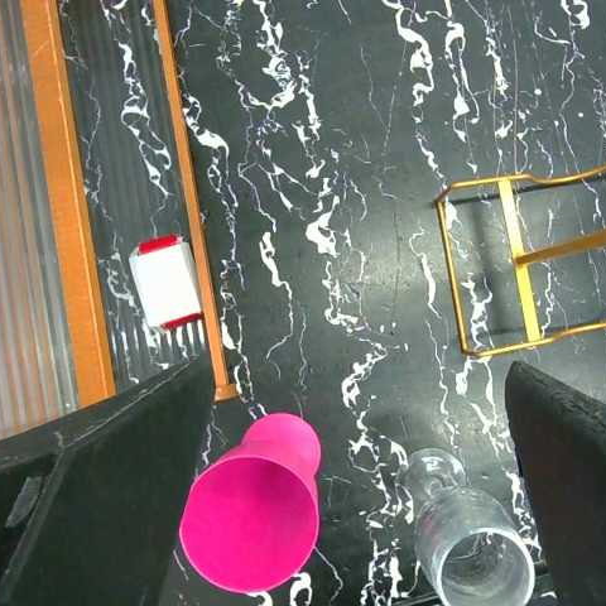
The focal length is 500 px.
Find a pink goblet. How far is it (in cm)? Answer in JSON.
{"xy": [251, 518], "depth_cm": 35.8}
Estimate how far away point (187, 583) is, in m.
0.451
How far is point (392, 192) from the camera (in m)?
0.476
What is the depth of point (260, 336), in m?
0.464
